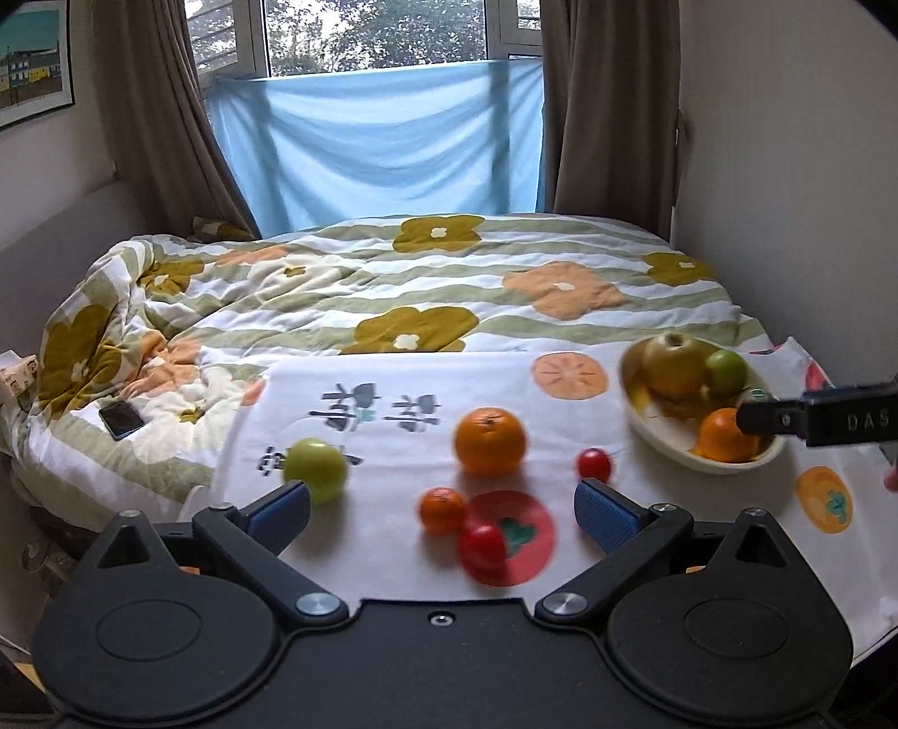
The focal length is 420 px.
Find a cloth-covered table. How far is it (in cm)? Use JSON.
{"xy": [393, 386], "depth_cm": 44.3}
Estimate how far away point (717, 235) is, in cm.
110.8
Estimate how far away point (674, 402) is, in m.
0.391
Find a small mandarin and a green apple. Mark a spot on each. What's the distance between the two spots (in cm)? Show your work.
Small mandarin: at (441, 508), depth ≈ 29.5 cm
Green apple: at (315, 469), depth ≈ 31.1 cm
Difference in the image plane ≈ 10.1 cm
Depth difference = 31.1 - 29.5 = 1.6 cm
Distance = √(difference in the image plane² + depth difference²) = √(10.1² + 1.6²) = 10.2 cm
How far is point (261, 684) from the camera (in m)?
0.042
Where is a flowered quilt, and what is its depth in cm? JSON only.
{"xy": [425, 285], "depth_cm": 99.8}
